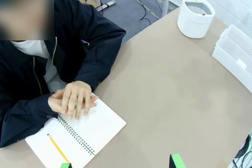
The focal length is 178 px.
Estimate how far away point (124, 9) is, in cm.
196.7
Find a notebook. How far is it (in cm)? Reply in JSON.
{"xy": [76, 143], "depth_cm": 54.9}
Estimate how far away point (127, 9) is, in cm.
196.2
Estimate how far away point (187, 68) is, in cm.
60.7
